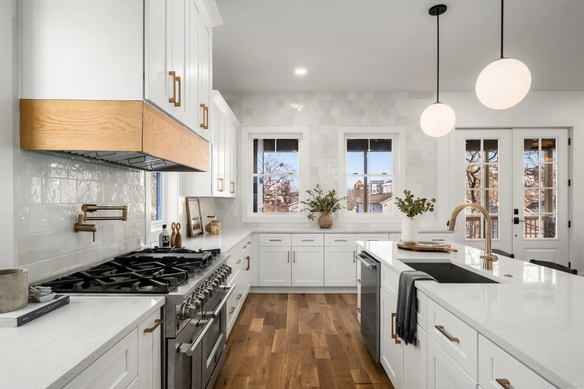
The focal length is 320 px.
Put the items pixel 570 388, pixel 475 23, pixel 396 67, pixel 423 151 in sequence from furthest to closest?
pixel 423 151
pixel 396 67
pixel 475 23
pixel 570 388

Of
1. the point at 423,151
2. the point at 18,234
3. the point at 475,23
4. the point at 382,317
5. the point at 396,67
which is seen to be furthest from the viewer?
the point at 423,151

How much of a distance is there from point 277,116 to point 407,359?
3.70 m

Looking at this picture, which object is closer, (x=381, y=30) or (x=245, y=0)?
(x=245, y=0)

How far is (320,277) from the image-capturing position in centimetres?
424

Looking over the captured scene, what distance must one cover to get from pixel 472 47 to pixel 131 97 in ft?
11.3

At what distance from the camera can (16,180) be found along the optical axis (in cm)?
129

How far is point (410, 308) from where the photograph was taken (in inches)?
64.4

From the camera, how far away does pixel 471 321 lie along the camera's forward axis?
3.49 ft

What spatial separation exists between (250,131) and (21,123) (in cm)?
347

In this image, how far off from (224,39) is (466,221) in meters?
4.08

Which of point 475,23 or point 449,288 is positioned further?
point 475,23

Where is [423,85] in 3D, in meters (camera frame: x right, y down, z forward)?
(1.83, -1.52, 4.41)

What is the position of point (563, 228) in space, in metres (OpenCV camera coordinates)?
(3.97, 0.49, 4.62)

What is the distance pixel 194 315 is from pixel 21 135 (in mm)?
1046

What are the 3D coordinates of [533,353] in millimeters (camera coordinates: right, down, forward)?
(608, 400, 795)

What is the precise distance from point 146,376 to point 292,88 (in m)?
4.04

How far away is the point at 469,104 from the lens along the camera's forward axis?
463 cm

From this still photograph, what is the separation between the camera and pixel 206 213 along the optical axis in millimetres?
4172

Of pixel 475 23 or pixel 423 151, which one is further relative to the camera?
pixel 423 151

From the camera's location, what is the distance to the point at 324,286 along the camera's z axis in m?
4.26

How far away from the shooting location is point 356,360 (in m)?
2.49

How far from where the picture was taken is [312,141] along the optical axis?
15.4 ft
